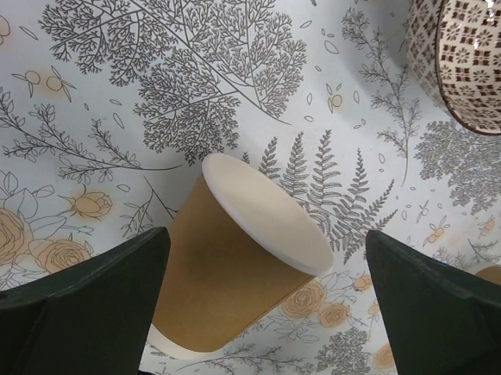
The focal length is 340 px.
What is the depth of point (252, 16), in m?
0.181
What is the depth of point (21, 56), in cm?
15.7
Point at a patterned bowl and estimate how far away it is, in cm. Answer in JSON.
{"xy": [479, 40], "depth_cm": 21.6}
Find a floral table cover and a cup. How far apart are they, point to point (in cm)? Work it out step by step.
Floral table cover: at (129, 82), depth ≈ 17.5 cm
Cup: at (246, 245), depth ≈ 14.4 cm
Offset in the image plane ≈ 10.2 cm
Depth offset = 17.5 − 14.4 = 3.1 cm
Total distance = √(offset in the image plane² + depth offset²) = √(10.2² + 3.1²) = 10.7 cm
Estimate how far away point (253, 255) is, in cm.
14.4
